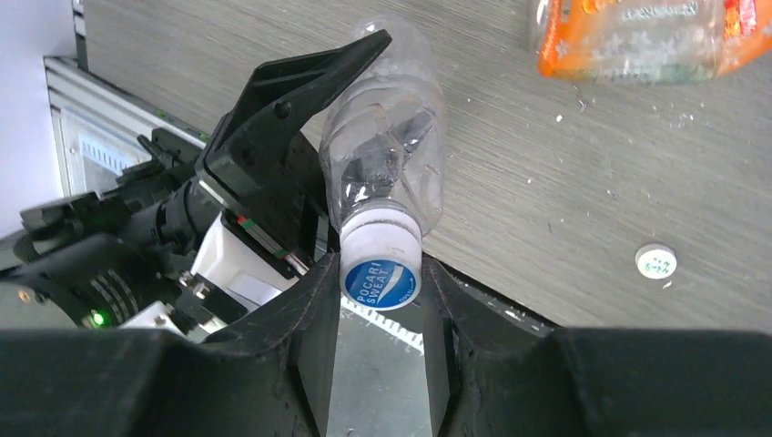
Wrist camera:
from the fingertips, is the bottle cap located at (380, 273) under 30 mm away yes
